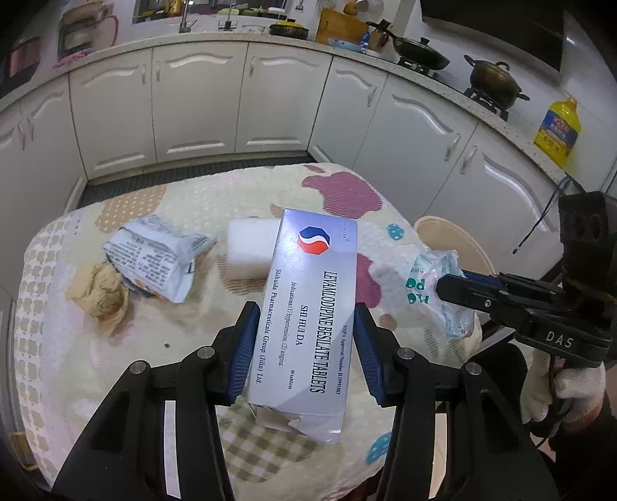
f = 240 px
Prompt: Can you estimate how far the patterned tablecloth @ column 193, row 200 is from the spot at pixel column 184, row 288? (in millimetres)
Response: 159 millimeters.

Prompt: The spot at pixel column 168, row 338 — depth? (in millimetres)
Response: 174 millimeters.

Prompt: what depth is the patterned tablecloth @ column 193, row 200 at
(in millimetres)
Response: 286 millimeters.

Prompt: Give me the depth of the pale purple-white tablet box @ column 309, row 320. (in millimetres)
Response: 108 millimeters.

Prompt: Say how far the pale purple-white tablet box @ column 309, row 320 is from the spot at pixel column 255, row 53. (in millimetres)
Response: 1248 millimeters.

